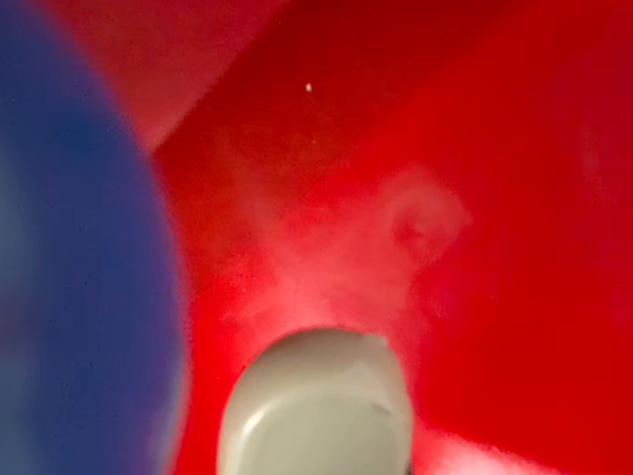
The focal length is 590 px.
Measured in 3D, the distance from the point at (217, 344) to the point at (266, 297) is 1.8cm.
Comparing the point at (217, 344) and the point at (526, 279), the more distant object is the point at (217, 344).
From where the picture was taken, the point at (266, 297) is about 13.6cm away.
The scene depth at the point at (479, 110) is 11.4cm.
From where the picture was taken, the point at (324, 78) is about 12.4cm away.
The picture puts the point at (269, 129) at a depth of 13.0cm.
